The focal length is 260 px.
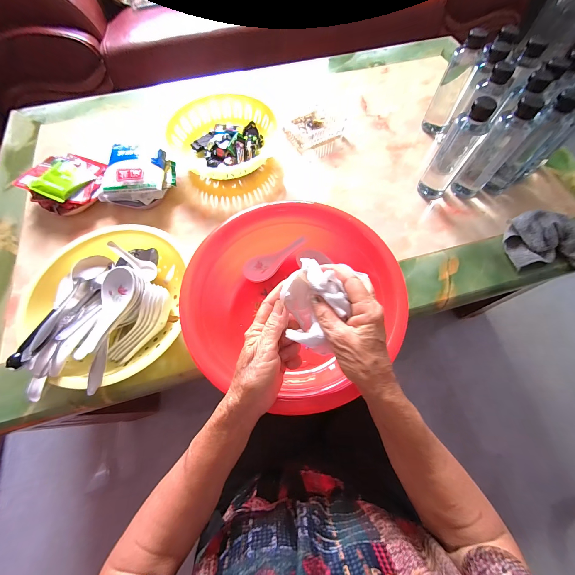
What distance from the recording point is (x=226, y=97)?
578 mm

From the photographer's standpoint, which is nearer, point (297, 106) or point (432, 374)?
point (297, 106)

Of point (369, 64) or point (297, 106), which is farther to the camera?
point (369, 64)

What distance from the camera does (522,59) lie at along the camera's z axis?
476mm

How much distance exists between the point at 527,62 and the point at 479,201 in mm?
245

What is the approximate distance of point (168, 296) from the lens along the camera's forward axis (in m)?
0.416

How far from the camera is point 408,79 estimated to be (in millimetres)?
707

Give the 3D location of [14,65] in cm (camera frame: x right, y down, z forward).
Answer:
(-93.8, -76.4, 89.1)

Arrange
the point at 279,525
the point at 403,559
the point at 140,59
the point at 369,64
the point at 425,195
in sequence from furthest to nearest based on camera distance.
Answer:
the point at 140,59 > the point at 369,64 > the point at 425,195 > the point at 279,525 > the point at 403,559

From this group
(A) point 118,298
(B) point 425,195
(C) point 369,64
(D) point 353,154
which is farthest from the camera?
(C) point 369,64

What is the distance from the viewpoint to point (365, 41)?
43.93 inches

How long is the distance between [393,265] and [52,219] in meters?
0.661

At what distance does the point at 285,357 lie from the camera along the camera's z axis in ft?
0.988

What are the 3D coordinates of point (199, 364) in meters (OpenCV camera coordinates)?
(-0.108, 0.095, 0.320)

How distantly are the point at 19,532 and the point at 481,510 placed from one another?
116.1cm

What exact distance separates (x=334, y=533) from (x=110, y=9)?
1785 mm

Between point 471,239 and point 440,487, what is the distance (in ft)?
1.404

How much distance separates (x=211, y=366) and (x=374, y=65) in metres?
0.896

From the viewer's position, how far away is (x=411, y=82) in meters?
0.703

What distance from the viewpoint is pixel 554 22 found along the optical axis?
1.203 metres

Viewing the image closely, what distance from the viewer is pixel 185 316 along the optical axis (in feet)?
1.130

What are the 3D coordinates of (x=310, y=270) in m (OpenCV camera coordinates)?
(0.024, -0.018, 0.278)

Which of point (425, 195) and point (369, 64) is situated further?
point (369, 64)
